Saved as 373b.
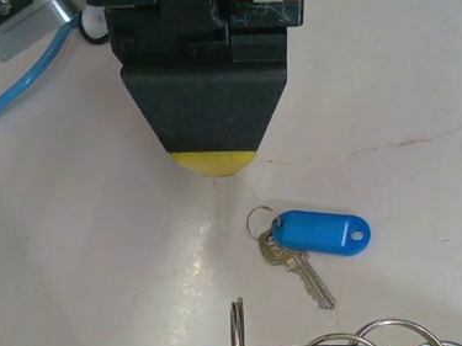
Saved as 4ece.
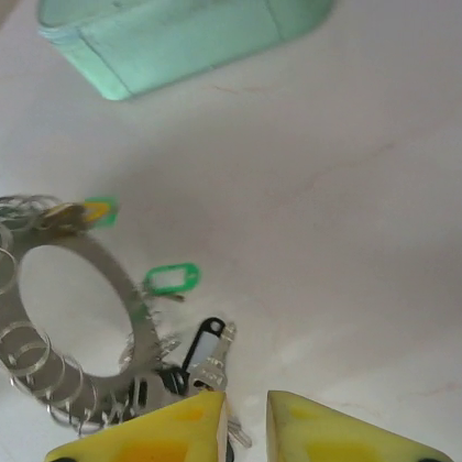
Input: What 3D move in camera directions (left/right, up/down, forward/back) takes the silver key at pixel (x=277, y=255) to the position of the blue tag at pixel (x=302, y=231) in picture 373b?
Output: right by 11 mm, up by 13 mm, back by 7 mm
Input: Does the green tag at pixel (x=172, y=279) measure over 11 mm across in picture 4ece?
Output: yes
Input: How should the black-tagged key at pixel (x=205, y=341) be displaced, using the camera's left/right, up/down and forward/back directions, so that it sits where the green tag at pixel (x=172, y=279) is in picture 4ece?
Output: left by 28 mm, up by 41 mm, forward by 34 mm
